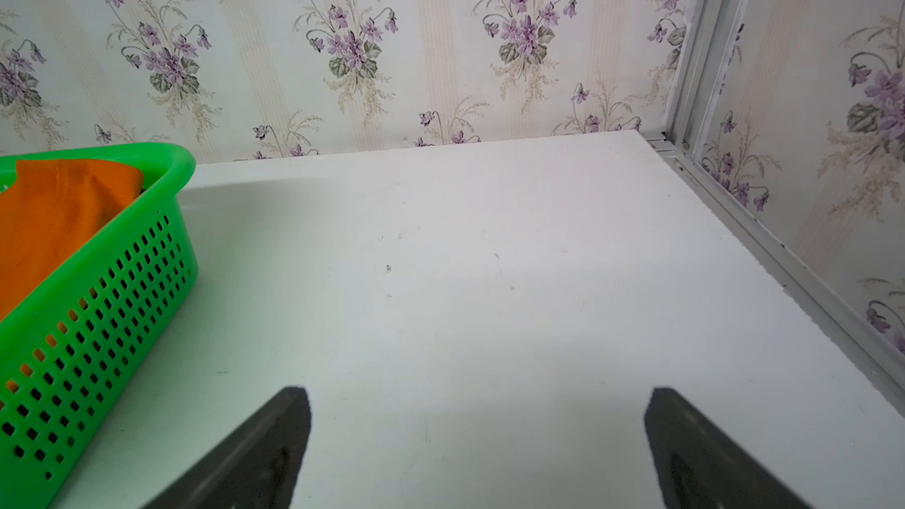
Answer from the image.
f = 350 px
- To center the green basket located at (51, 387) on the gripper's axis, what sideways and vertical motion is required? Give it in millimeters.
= 214 to the left, 70 down
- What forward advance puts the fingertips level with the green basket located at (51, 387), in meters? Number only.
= 0.058
